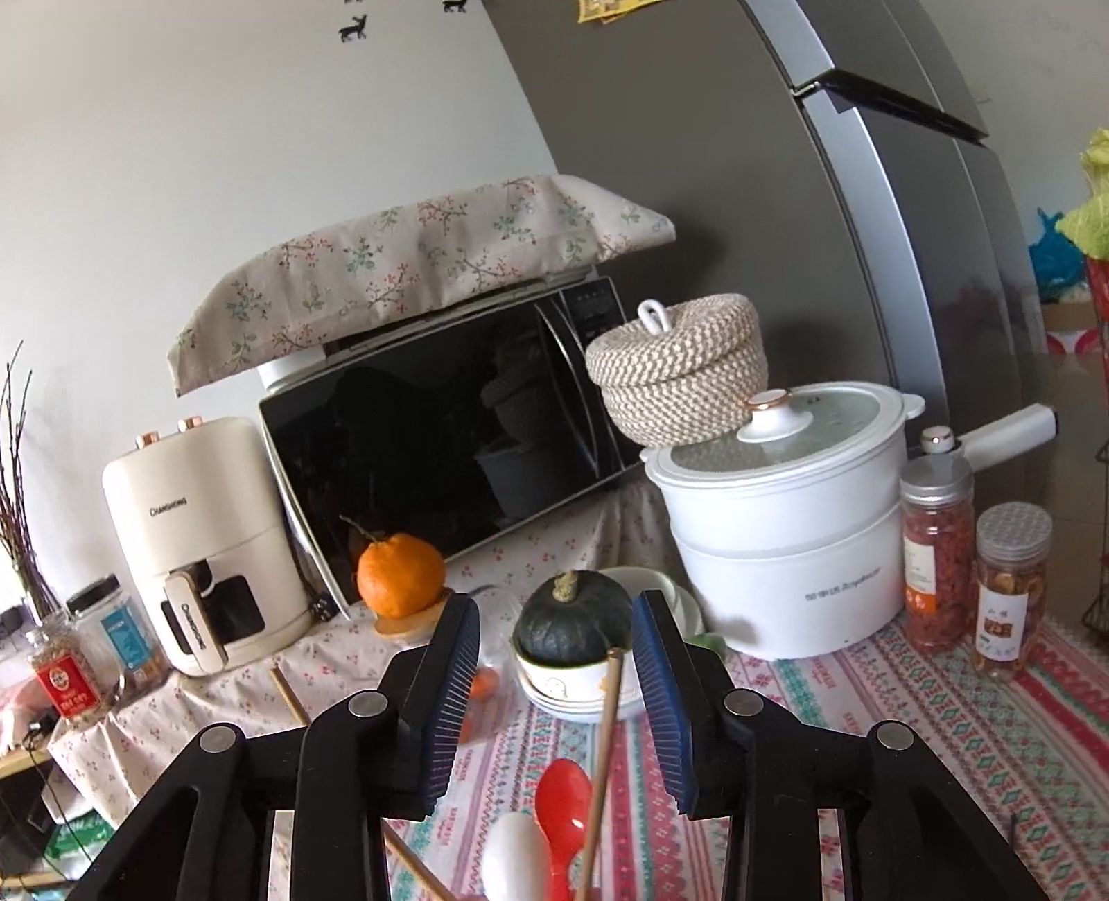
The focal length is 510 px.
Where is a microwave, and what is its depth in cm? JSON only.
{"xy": [448, 427], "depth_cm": 56.1}
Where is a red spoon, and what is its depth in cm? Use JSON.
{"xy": [563, 789], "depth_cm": 17.4}
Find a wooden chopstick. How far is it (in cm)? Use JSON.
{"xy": [394, 843], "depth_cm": 16.4}
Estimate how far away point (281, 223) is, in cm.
74.2
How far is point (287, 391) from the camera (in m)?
0.474
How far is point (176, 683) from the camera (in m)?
0.469
